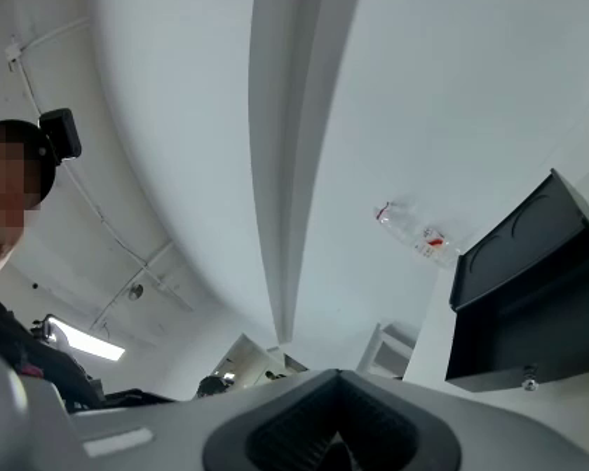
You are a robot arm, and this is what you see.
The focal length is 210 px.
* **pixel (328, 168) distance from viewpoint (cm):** 71.0
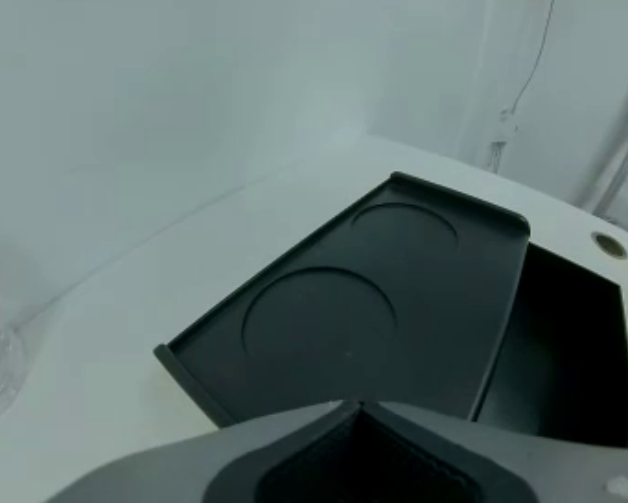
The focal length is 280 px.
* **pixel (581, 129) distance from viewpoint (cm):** 121.5
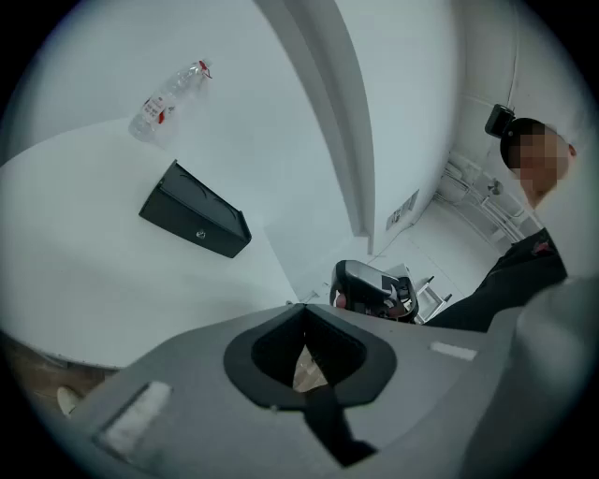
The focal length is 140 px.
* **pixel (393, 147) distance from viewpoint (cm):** 62.3
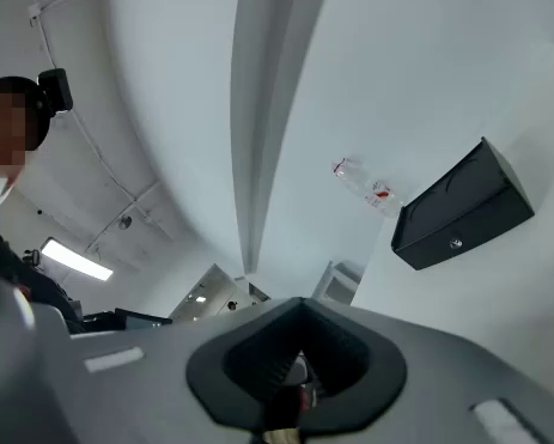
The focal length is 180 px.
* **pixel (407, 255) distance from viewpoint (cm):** 29.7
